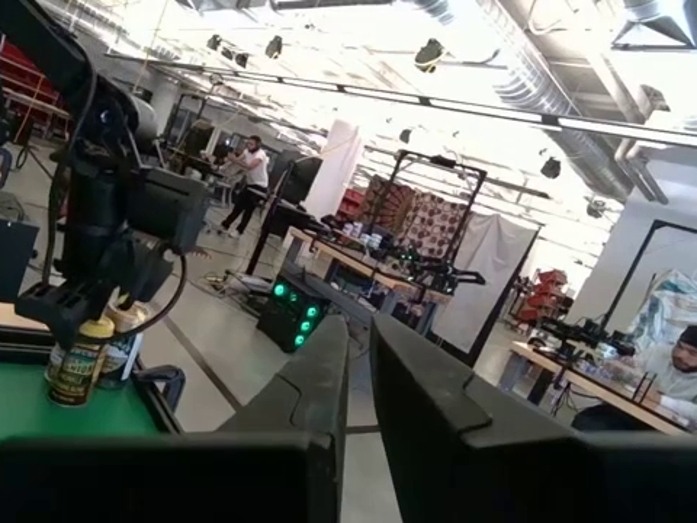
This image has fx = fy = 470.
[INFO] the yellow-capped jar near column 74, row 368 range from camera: 0.54 metres
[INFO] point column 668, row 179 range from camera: 4.43 metres
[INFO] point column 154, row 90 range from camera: 5.03 metres
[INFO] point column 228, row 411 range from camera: 2.39 metres
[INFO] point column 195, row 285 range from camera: 4.23 metres
